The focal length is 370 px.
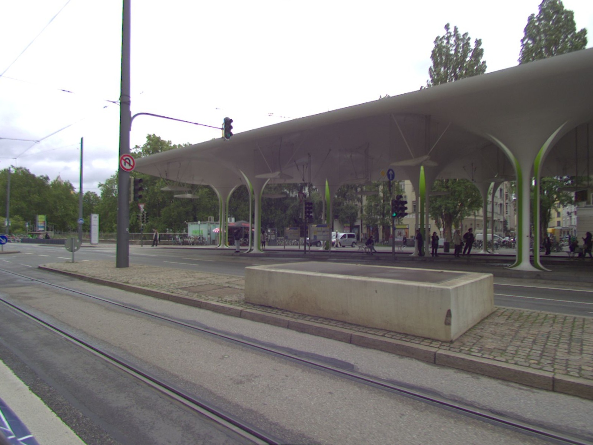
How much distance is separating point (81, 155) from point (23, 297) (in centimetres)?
3920

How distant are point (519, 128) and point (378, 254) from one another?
12.5 m

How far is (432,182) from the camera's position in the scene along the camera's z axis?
2416cm

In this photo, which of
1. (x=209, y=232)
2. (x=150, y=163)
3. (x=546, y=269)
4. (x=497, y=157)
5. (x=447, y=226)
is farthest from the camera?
(x=447, y=226)

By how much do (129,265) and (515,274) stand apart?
561 inches

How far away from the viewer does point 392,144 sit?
74.3 feet

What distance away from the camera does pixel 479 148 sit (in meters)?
23.4

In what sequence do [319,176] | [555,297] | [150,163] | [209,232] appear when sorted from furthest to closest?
[209,232]
[319,176]
[150,163]
[555,297]

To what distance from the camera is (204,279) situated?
9810 mm

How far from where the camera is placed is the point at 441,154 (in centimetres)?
2244

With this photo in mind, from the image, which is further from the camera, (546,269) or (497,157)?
(497,157)

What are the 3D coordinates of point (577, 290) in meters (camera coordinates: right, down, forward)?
(7.40, 1.75, 9.92)

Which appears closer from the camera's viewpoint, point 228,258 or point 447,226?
point 228,258

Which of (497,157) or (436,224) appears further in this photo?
(436,224)

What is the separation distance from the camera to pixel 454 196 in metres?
48.4

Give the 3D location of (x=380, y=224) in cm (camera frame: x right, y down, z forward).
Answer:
(1249, 29, 5578)

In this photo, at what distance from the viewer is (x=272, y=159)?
78.8ft

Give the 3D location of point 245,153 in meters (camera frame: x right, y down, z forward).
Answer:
(-3.17, -4.11, 22.64)

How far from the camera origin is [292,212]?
2528 inches

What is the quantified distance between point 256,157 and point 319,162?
6.17 metres

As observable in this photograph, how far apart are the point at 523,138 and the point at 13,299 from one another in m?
17.3

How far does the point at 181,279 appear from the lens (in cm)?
994

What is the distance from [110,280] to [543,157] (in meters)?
16.5
